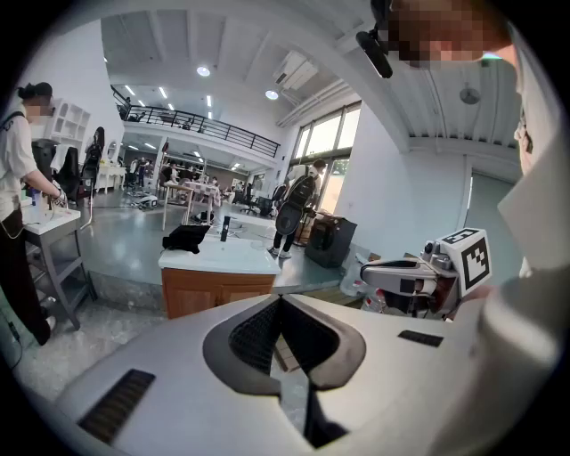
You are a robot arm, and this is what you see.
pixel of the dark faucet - not visible
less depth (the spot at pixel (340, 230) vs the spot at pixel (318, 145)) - the spot at pixel (340, 230)
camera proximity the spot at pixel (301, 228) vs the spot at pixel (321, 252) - the spot at pixel (321, 252)
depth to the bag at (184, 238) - 0.63 m
